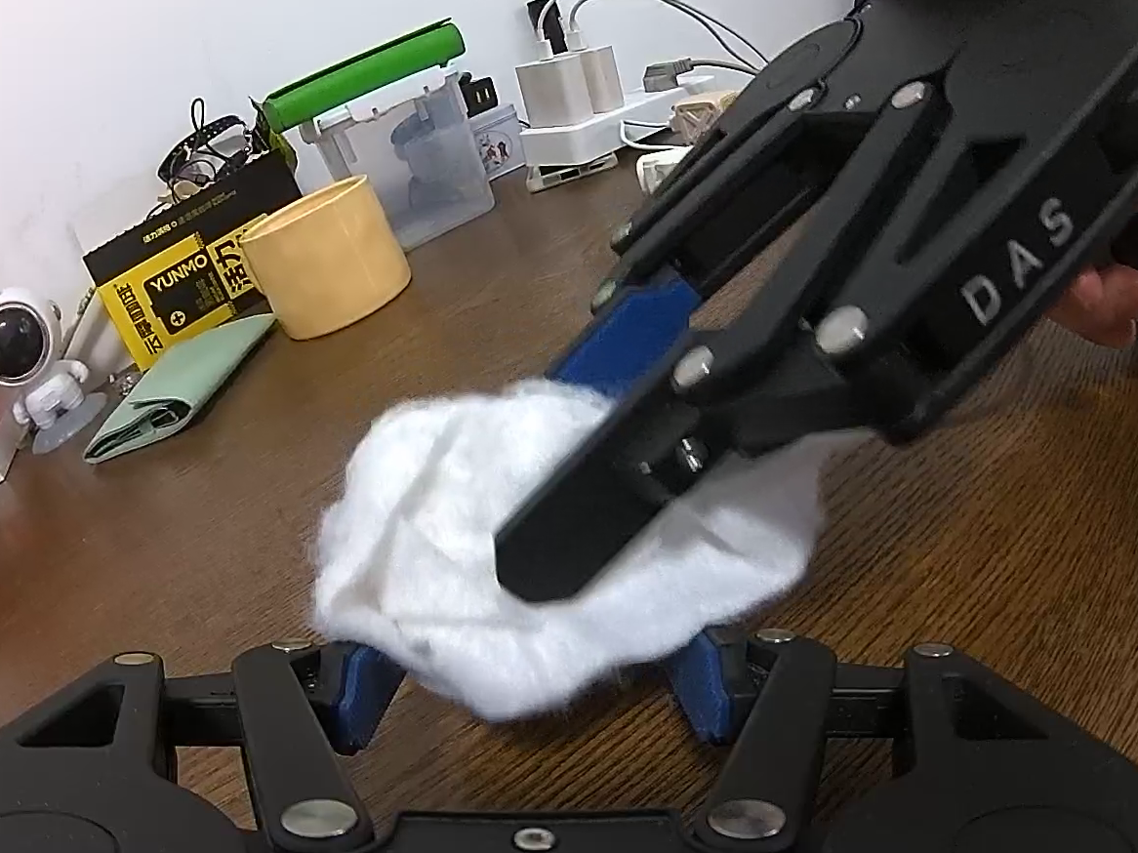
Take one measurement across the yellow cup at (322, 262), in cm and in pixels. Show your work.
True size ≈ 9.1 cm
Edge pixels: (263, 292), (390, 229)
Apparent size = √((390 - 263)² + (292 - 229)²) = 142 px
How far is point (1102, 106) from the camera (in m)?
0.066
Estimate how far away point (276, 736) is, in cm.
7.7
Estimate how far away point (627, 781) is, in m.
0.142
